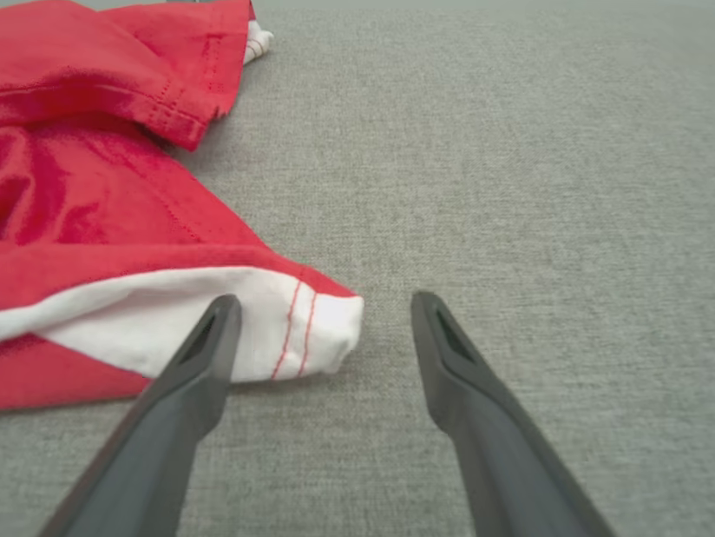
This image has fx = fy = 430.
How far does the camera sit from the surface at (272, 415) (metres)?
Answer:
0.106
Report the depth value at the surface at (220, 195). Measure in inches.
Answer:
5.9
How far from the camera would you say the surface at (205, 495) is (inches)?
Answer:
3.7
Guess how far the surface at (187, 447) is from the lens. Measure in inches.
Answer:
2.9
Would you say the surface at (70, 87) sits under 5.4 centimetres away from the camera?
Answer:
Nope.
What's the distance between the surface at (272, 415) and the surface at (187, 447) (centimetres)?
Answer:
3.5
